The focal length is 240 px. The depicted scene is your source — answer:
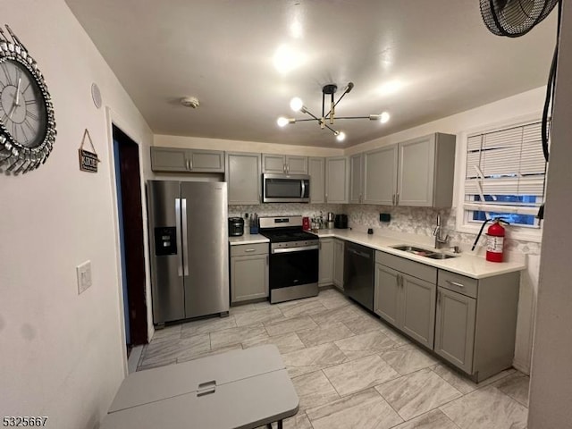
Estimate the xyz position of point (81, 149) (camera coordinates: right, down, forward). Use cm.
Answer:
(-102, -32, 120)

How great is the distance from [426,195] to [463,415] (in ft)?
6.13

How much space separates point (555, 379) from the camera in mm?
517

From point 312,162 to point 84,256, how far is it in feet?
10.7

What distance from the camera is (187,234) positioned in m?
2.81

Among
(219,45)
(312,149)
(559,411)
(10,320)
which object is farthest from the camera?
(312,149)

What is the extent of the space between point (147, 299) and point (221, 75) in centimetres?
231

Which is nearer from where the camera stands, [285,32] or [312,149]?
[285,32]

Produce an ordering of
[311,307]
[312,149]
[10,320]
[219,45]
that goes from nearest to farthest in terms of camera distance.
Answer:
[10,320] < [219,45] < [311,307] < [312,149]

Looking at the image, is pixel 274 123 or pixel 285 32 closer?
pixel 285 32

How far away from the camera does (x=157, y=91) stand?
6.67ft

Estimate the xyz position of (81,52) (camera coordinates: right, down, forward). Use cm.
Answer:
(-105, -84, 124)

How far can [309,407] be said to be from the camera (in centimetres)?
176

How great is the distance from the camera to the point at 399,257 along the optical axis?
2.55 m

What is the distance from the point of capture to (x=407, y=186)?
2818 mm

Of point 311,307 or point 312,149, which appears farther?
point 312,149

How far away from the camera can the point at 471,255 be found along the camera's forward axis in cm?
244

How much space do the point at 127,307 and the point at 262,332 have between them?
1415mm

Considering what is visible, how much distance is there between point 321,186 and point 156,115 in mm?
2504

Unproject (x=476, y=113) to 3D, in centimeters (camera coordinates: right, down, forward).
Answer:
(190, -100, 241)

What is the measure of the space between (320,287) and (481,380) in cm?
215

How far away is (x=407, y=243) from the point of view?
312 centimetres

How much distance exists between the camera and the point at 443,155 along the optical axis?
253cm
